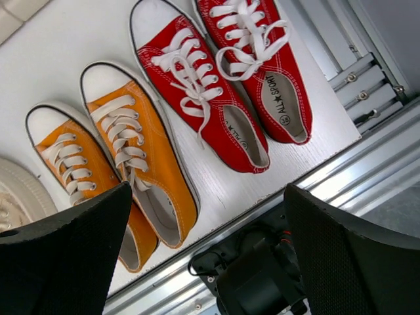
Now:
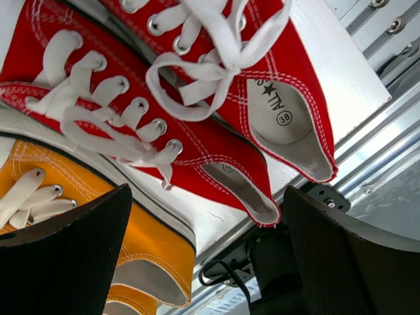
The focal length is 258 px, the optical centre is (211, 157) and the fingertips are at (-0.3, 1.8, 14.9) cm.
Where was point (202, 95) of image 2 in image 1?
[240, 70]
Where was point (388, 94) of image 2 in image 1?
[358, 133]
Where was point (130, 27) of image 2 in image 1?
[217, 35]
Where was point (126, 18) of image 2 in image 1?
[217, 31]
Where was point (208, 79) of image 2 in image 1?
[246, 62]
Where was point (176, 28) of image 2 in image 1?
[238, 38]
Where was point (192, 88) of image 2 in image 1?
[236, 65]
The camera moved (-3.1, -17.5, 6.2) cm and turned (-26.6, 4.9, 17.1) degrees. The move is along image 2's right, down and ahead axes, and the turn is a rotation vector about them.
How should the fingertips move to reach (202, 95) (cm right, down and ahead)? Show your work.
Same point in image 1: (240, 70)
Lens distortion: small
Without the rotation = (240, 70) rotated by (26.6, -4.9, -17.1) degrees = (166, -104)
Parallax in y = -104 - 95 = -199 px
Pixels from centre = -104 - 157 = -261 px
Depth = (focal length * move down - pixels from centre * move ahead) / parallax = (258 * (-17.5) - (-261) * 6.2) / (-199) = (-4515 - (-1618.2)) / (-199) = -2896.8 / (-199) = 14.6 cm
Right of the camera = (x - centre x) * depth / focal length = (202 - 211) * 14.6 / 258 = -0.5 cm
Down from the camera = (y - centre y) * depth / focal length = (95 - 157) * 14.6 / 258 = -3.5 cm
Offset = (right, down, depth) - fingertips = (-0.5, -3.5, 14.6) - (-0.3, 1.8, 14.9) = (-0.2, -5.3, -0.3) cm
Is that point where the fingertips would close? no
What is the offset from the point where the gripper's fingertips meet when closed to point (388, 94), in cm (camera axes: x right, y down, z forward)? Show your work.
Same point in image 1: (358, 133)
Lens distortion: small
Without the rotation = (358, 133) rotated by (26.6, -4.9, -17.1) degrees = (322, -48)
Parallax in y = -48 - 94 = -142 px
Pixels from centre = -48 - 157 = -205 px
Depth = (focal length * move down - pixels from centre * move ahead) / parallax = (258 * (-17.5) - (-205) * 6.2) / (-142) = (-4515 - (-1271)) / (-142) = -3244 / (-142) = 22.8 cm
Right of the camera: about 15.9 cm
Down from the camera: about -5.6 cm
Offset = (right, down, depth) - fingertips = (15.9, -5.6, 22.8) - (-0.3, 1.8, 14.9) = (16.2, -7.4, 7.9) cm
Is that point where the fingertips would close? no
